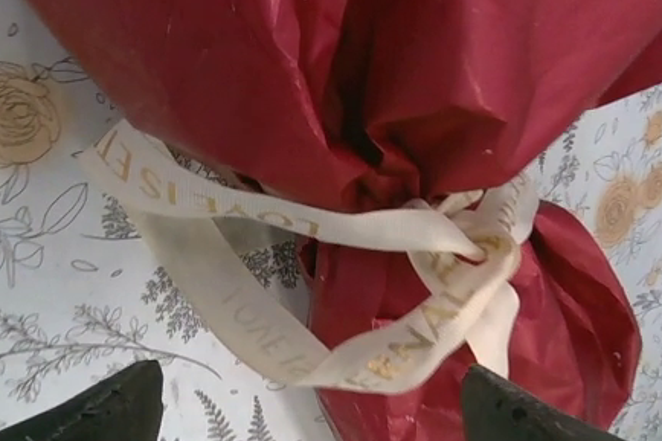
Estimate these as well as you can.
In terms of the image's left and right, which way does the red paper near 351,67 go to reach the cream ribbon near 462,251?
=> right
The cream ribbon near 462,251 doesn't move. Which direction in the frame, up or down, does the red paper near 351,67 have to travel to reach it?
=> down
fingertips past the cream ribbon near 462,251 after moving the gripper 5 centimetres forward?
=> yes
